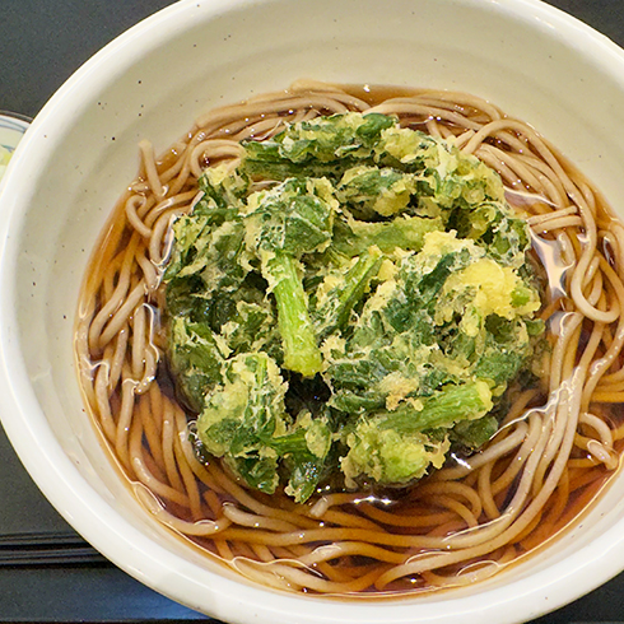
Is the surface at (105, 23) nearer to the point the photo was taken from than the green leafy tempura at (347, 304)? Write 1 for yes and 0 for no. 0
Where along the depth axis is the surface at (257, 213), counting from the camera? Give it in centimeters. It's roughly 23.4 centimeters from the lens.
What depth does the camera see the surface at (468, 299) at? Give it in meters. 0.227 meters or so.
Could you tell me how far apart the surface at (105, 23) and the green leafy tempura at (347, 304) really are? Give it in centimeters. About 20.9 centimeters apart.
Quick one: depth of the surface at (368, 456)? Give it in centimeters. It's roughly 22.1 centimeters from the lens.
